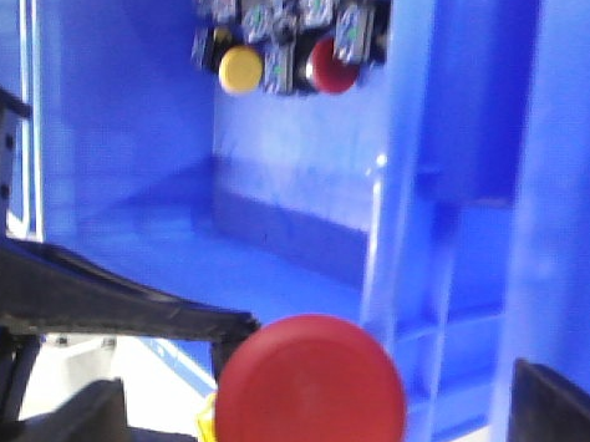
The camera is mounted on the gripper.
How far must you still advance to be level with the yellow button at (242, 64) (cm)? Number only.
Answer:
40.8
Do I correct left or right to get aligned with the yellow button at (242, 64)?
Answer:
left
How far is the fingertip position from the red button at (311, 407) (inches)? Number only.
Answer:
0.2
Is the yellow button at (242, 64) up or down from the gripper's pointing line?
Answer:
up
